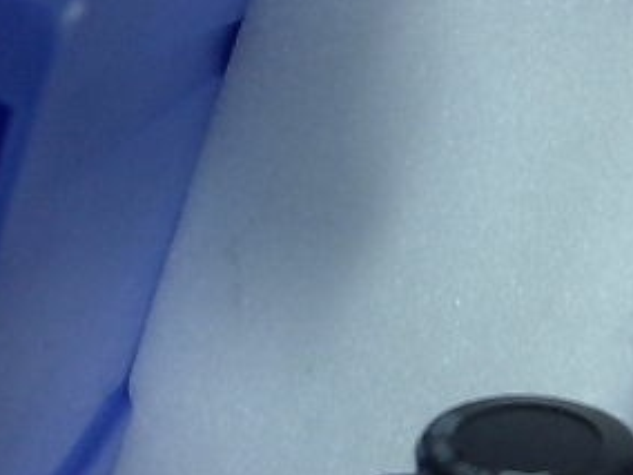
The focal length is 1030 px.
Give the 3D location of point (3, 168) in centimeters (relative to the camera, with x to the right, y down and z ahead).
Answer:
(-3.7, -0.8, 12.7)

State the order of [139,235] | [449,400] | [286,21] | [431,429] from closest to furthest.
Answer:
[431,429] → [139,235] → [286,21] → [449,400]

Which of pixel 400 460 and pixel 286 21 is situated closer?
pixel 286 21

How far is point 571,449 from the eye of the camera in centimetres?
14.3

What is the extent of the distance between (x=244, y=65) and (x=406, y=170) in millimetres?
44

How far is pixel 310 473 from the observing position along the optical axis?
0.259 m

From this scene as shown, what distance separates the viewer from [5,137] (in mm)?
126

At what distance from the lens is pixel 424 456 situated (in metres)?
0.145

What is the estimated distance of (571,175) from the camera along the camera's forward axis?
23.2 cm

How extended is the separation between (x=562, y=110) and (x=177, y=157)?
0.085 metres

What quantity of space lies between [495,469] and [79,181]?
0.071 m

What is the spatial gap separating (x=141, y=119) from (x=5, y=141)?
49 millimetres

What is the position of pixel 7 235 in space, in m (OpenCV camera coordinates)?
(-0.038, -0.001, 0.134)

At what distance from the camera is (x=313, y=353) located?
250mm

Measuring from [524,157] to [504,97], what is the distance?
1.5 centimetres

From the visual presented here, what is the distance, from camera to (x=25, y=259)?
0.475ft

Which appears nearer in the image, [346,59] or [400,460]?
[346,59]

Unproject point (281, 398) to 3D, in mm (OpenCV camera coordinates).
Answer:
(-8, 38, 254)

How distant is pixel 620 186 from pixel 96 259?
0.118 meters

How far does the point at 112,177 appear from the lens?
17.1 cm

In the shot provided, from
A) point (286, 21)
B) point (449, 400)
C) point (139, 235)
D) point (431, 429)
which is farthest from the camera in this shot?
point (449, 400)

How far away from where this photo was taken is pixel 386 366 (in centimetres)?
25.0
